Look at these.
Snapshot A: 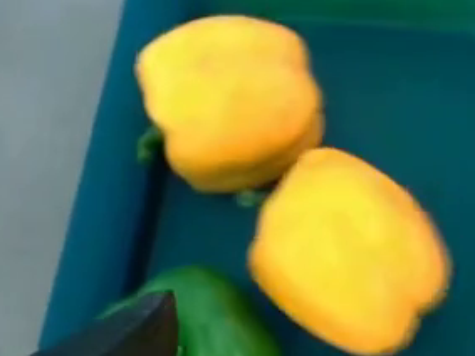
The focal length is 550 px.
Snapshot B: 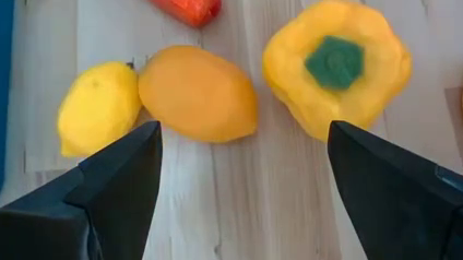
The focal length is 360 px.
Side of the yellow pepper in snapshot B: right.
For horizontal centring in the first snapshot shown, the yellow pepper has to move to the left.
